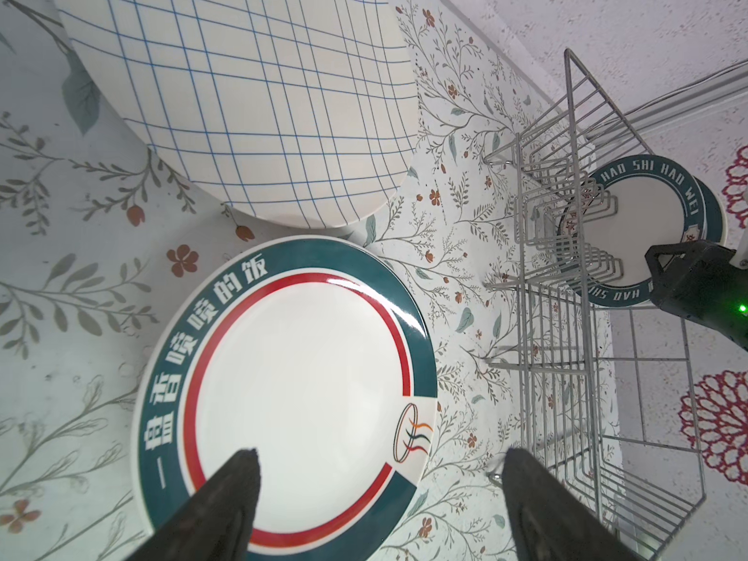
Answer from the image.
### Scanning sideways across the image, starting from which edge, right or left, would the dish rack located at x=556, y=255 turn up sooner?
Right

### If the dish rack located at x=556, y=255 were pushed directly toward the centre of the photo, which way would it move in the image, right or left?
Left

